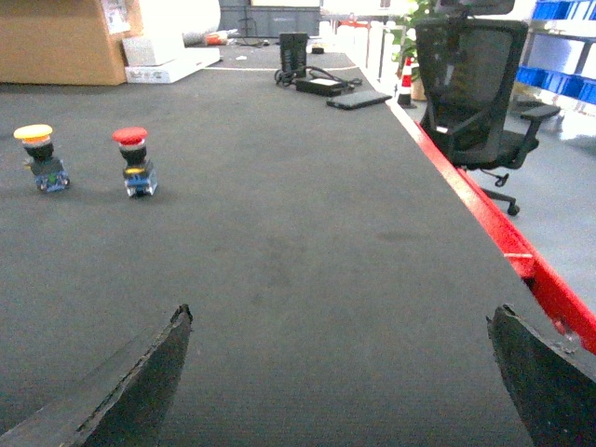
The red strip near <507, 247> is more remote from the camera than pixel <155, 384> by 0.319 m.
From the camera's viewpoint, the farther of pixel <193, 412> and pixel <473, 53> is pixel <473, 53>.
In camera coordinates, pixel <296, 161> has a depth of 0.601 m.
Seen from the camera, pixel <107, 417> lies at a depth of 0.065 m.
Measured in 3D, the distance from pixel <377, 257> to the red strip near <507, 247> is 0.149 m.
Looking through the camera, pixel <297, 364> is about 0.267 m away.
